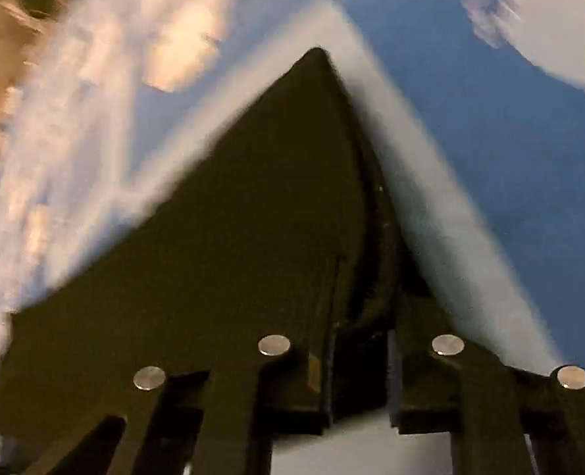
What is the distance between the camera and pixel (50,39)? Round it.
approximately 53 inches
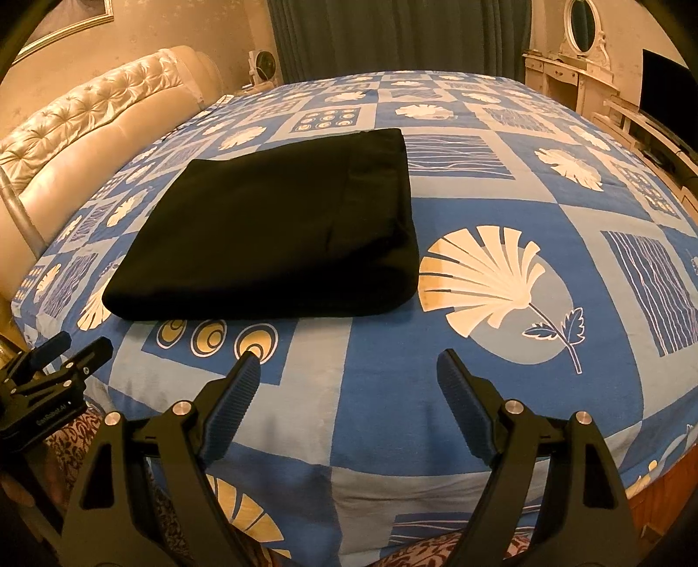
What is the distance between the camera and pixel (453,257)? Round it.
approximately 8 inches
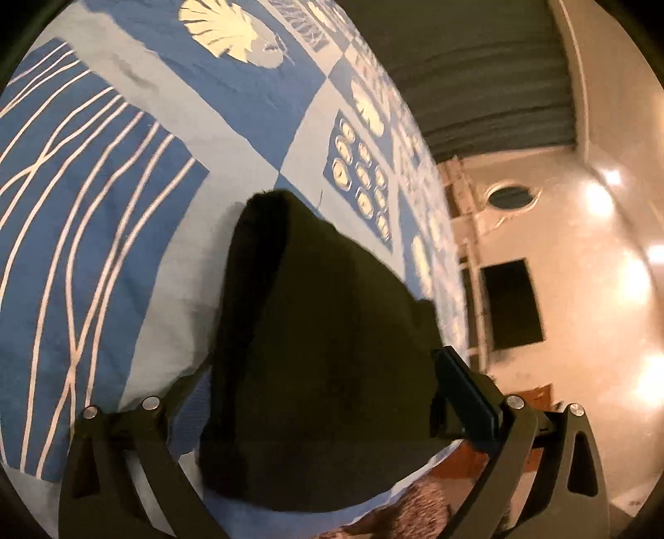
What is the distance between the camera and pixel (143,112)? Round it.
approximately 3 inches
